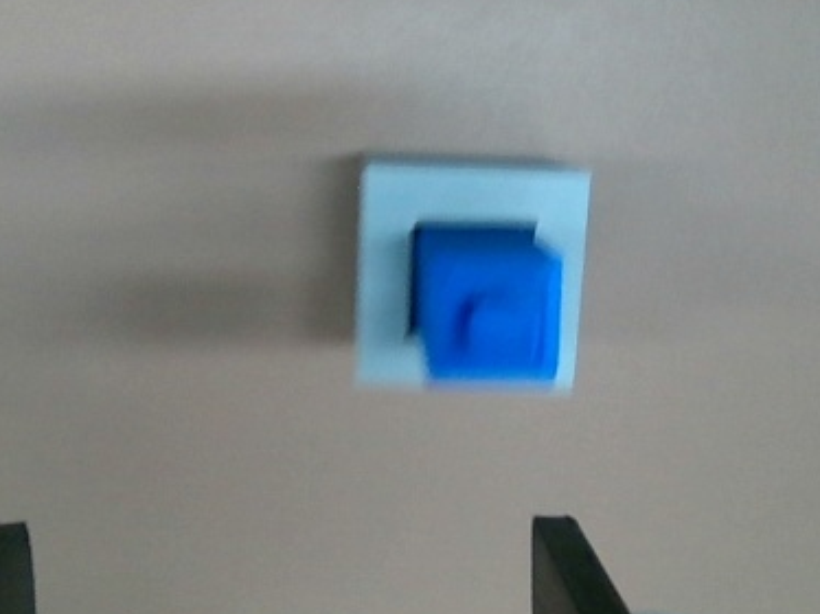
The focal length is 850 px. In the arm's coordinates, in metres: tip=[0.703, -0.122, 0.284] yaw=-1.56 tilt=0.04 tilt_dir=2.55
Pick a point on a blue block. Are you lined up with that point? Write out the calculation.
Blue block: pixel (490, 308)
Going straight down, the gripper lands at: (337, 243)
Error right in the picture ≈ 0.060 m
Error up in the picture ≈ -0.006 m
Picture right, in the arm's axes = (cos(yaw), sin(yaw)) = (cos(-1.56), sin(-1.56)) = (0.011, -1.000)
Picture up, in the arm's axes = (-sin(yaw), cos(yaw)) = (1.000, 0.011)
Move = error right · picture right + error up · picture up = 0.060 · (0.011, -1.000) + (-0.006) · (1.000, 0.011) = (-0.005, -0.060) m
Target = tip + move = (0.703, -0.122) + (-0.005, -0.060) = (0.698, -0.182) m
Length of the move = √((-0.005)² + (-0.060)²) = 0.060 m
Lined up (within 0.02 m)? 0.060 ≥ 0.02, so no
